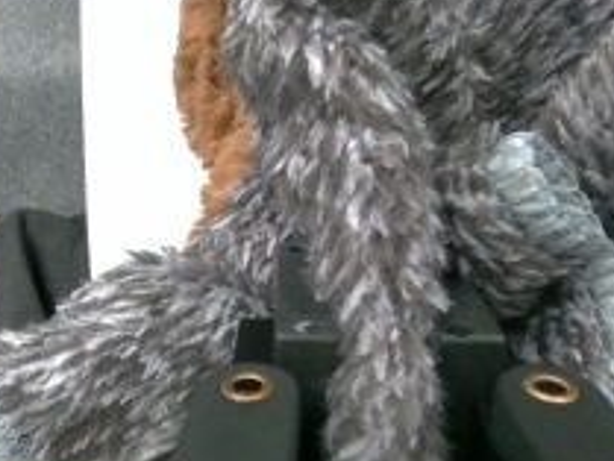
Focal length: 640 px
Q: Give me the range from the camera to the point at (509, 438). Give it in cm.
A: 6.6
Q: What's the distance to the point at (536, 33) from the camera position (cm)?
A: 10.7
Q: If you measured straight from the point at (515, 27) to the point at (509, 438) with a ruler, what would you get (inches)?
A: 2.7
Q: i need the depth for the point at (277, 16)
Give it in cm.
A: 8.8
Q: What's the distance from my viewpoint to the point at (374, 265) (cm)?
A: 7.8
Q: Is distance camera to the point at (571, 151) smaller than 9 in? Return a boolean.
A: True
